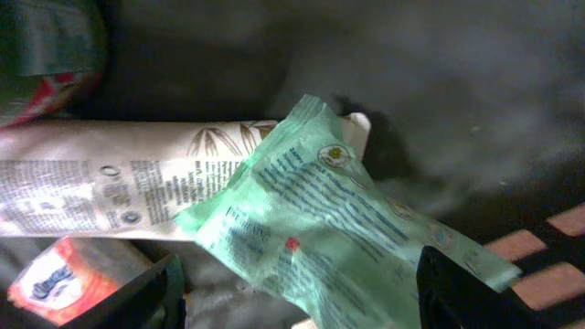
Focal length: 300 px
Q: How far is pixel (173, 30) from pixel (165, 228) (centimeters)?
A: About 9.0 centimeters
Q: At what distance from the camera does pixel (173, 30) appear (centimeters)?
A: About 13.3 centimeters
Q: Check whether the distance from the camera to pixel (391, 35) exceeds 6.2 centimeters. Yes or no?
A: Yes
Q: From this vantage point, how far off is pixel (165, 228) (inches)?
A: About 5.4 inches
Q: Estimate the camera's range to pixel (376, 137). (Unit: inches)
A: About 5.9 inches
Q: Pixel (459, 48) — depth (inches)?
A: About 5.4 inches
